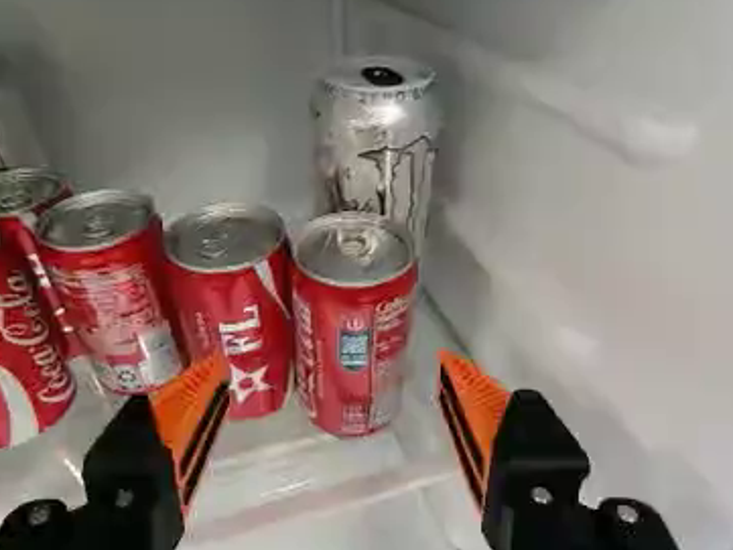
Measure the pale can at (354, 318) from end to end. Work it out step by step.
Physical size ~ 10.9 cm
Endpoints: (354, 214), (354, 435)
Size in the image = 435 - 214 = 221 px
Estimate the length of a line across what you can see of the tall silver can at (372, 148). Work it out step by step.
Physical size ~ 5.9 cm
Endpoints: (315, 140), (436, 157)
Size in the image = sqrt((436 - 315)**2 + (157 - 140)**2) = 122 px
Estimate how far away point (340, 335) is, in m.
0.203
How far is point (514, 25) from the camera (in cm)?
19.5
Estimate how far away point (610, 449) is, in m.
0.194
